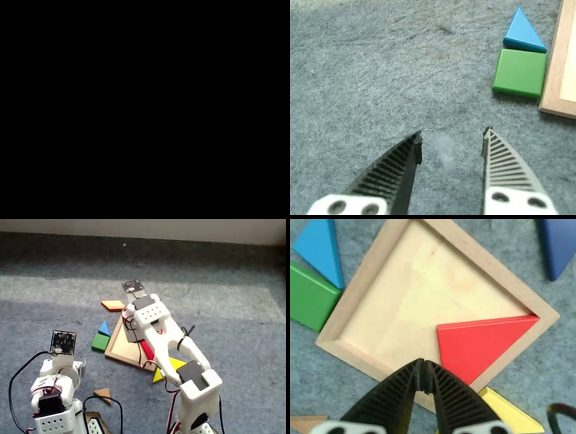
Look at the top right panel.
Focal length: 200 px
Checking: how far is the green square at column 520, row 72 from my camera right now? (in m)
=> I'd say 0.154 metres.
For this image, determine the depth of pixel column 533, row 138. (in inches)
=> Somewhere near 5.9 inches.
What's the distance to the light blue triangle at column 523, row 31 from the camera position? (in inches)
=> Maybe 6.4 inches.
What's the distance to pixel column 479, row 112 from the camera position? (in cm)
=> I'd estimate 16.2 centimetres.
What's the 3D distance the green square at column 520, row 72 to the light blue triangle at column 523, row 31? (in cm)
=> About 3.6 centimetres, straight-line.
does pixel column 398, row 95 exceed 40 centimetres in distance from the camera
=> no
